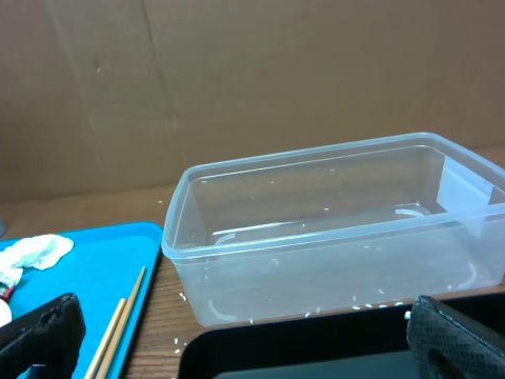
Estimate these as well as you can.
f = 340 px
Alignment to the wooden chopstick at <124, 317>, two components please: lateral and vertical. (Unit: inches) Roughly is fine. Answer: left by 5, then down by 8
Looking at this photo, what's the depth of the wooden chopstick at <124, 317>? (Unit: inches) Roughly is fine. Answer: 14
